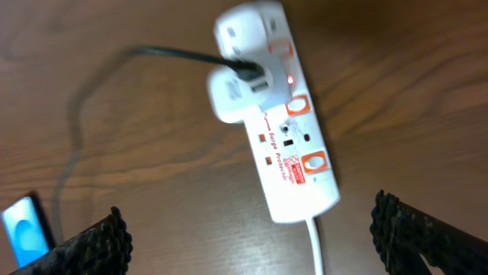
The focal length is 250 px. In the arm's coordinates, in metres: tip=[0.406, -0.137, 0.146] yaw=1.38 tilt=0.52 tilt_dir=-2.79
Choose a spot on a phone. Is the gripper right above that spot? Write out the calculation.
Phone: at (27, 229)
Going straight down, the gripper lands at: (285, 177)
Error right in the picture ≈ -0.372 m
Error up in the picture ≈ -0.095 m
Picture right, in the arm's axes = (cos(yaw), sin(yaw)) = (cos(1.38), sin(1.38)) = (0.190, 0.982)
Picture up, in the arm's axes = (-sin(yaw), cos(yaw)) = (-0.982, 0.190)
Move = error right × picture right + error up × picture up = -0.372 × (0.190, 0.982) + (-0.095) × (-0.982, 0.190) = (0.023, -0.383) m
New position = tip + move = (0.406, -0.137) + (0.023, -0.383) = (0.429, -0.520) m
Length of the move = √(0.023² + (-0.383)²) = 0.384 m
Lined up (within 0.02 m)? 0.384 ≥ 0.02, so no
